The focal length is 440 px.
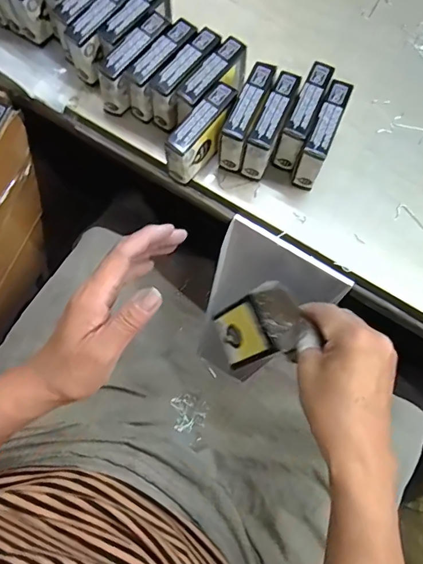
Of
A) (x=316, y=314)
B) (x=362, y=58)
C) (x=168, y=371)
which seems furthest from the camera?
(x=168, y=371)

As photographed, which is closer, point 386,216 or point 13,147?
point 386,216

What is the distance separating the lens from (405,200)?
0.39m

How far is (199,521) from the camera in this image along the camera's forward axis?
414mm

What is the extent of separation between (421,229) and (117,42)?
0.30 m

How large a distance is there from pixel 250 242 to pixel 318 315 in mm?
126

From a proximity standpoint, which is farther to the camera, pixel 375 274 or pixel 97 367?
pixel 375 274

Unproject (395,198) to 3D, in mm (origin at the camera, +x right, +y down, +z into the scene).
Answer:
(164, -74, 393)

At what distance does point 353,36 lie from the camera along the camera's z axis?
430 millimetres

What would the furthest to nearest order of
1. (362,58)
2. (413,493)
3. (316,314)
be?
(413,493), (362,58), (316,314)

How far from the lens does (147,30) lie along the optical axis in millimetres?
364

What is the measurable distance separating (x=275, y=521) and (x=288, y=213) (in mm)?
303

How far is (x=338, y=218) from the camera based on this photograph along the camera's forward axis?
387mm

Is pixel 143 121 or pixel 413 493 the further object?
pixel 413 493

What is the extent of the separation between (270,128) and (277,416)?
0.32 m

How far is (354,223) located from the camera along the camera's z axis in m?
0.39

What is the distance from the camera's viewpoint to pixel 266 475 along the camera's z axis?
1.533ft

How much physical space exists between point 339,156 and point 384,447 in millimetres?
248

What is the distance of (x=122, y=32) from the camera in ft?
1.19

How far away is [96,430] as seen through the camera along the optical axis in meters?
0.47

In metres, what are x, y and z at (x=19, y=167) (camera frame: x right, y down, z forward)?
(-0.202, -0.121, 0.463)

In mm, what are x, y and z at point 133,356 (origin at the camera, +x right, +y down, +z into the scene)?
(-90, 86, 508)

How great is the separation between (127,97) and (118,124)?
0.109 feet
